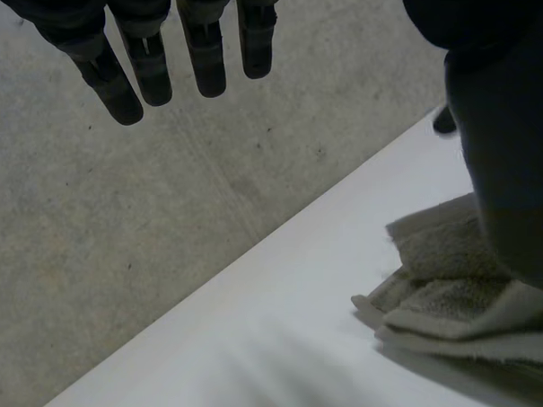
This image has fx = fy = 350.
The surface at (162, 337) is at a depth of 0.502 metres.
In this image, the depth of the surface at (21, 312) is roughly 0.506 metres.
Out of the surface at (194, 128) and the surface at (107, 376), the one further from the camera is the surface at (194, 128).
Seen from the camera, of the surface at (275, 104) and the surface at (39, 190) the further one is the surface at (275, 104).
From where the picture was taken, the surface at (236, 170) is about 0.649 metres away.
